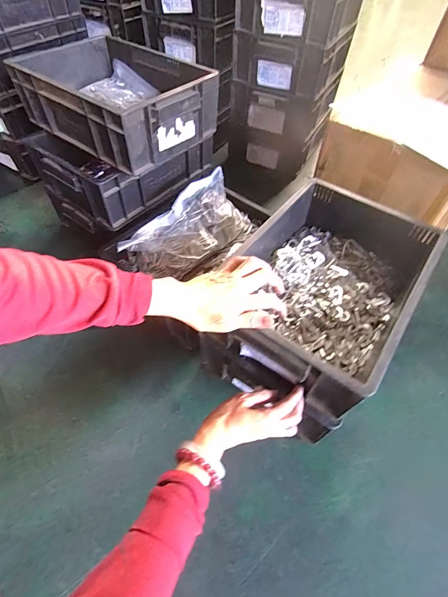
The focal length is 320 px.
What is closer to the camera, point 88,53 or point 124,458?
point 124,458

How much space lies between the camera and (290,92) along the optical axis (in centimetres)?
87.5

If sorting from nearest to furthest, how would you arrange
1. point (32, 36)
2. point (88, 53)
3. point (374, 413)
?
point (374, 413)
point (88, 53)
point (32, 36)

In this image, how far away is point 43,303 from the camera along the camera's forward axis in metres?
0.306

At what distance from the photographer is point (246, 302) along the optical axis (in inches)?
15.65

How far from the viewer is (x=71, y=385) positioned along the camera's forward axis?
56.5 cm

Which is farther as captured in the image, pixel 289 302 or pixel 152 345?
pixel 152 345

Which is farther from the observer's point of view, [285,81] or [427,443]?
[285,81]

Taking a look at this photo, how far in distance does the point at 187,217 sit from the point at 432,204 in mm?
459

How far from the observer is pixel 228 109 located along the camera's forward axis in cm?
103.9

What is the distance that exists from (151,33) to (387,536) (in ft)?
4.334

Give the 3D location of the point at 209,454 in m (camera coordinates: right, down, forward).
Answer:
(-0.017, 0.181, 0.370)

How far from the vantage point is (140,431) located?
0.535 metres

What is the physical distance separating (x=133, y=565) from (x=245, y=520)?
226mm

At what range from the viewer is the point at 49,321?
1.037 ft

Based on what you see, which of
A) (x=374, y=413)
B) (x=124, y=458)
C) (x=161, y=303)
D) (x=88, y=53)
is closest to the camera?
(x=161, y=303)

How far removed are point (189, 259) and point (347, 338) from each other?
1.037ft

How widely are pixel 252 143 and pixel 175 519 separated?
1.028m

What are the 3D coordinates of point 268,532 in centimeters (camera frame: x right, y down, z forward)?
(6.4, 33.4, 45.5)

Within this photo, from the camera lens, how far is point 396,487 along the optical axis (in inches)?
19.40

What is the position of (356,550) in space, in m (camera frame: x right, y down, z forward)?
(0.185, 0.352, 0.446)

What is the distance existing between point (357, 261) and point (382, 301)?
9.2 centimetres

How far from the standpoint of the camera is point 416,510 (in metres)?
0.473
